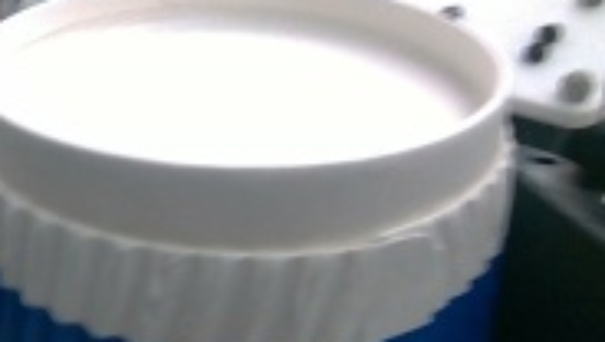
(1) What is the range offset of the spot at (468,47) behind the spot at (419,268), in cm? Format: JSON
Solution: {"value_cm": 2.1}
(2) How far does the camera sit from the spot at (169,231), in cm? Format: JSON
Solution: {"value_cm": 6.3}
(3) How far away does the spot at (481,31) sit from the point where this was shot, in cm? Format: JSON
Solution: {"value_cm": 17.1}
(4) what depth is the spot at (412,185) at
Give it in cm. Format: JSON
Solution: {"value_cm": 6.9}
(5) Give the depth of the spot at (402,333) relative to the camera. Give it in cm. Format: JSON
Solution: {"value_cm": 7.2}
